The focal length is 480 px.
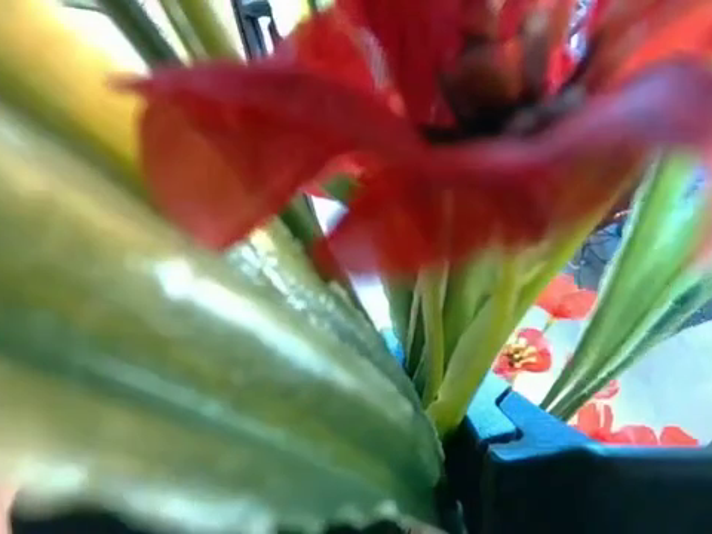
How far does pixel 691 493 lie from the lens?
3.6 centimetres

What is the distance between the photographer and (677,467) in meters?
0.035

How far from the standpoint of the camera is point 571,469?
3.9cm

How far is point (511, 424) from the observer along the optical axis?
0.212 feet

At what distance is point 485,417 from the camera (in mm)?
67

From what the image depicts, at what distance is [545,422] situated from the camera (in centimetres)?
6.5

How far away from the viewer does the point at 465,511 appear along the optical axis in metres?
0.069
